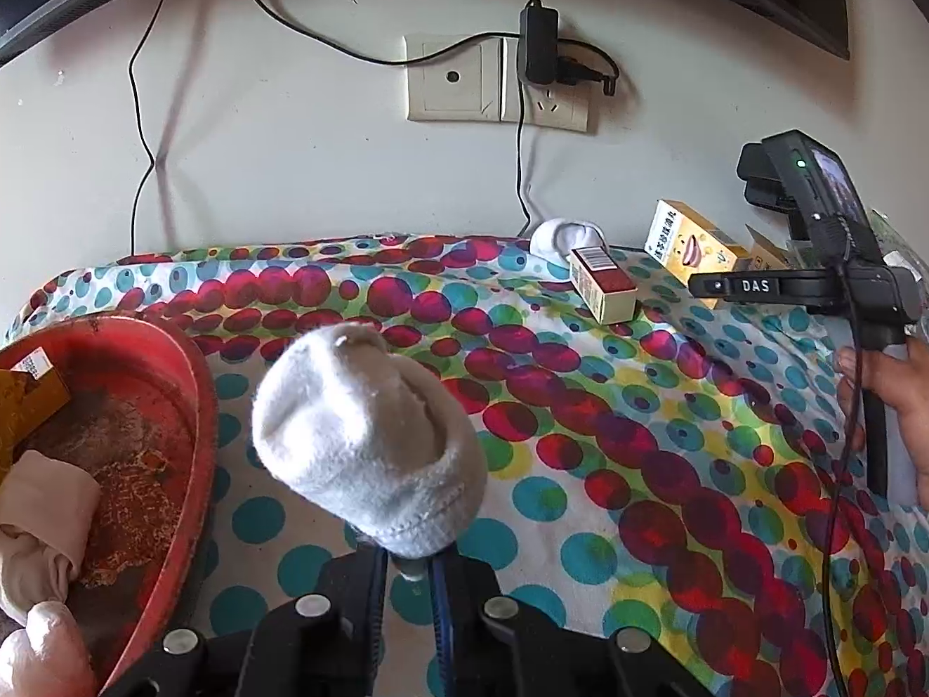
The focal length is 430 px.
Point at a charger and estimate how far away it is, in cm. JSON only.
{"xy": [531, 75], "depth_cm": 25.6}
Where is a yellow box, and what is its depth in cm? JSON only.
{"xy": [685, 246], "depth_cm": 26.5}
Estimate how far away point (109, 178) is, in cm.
34.2
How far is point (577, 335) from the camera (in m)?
0.269
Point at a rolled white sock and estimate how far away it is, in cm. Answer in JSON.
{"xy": [366, 428], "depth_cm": 8.0}
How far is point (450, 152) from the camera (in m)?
0.352
